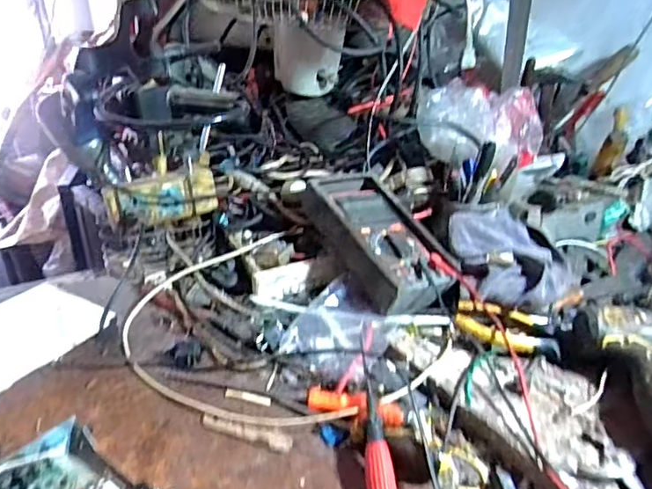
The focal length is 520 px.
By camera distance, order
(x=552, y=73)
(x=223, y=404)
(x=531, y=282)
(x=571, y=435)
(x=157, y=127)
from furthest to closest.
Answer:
(x=552, y=73) → (x=157, y=127) → (x=531, y=282) → (x=223, y=404) → (x=571, y=435)

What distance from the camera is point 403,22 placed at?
0.759 m

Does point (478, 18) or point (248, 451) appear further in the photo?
point (478, 18)

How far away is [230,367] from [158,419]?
0.096 metres

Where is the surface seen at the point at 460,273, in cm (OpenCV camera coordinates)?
(15.8, 3.5, 62.3)

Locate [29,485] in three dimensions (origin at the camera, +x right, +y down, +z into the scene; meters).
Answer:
(-0.235, 0.192, 0.395)

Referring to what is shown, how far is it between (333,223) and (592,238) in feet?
1.433

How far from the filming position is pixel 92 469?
16.79 inches

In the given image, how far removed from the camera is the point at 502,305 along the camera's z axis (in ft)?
1.880

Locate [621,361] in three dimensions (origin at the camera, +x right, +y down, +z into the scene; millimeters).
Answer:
(276, 111, 496)

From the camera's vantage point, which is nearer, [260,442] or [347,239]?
[260,442]

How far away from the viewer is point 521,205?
2.445 feet

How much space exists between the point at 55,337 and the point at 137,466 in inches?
7.15

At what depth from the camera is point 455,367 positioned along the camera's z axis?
1.750 feet

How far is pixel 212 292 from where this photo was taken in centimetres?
66.0

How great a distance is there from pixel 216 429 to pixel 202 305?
198 mm

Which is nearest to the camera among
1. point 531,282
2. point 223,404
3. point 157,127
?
point 223,404

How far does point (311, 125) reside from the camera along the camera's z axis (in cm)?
98.7

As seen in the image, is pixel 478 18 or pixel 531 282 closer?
pixel 531 282

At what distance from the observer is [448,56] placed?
0.973 metres

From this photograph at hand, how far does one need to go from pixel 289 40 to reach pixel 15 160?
1723 millimetres

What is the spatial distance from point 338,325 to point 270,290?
11.4cm

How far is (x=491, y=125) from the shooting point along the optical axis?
0.765 metres
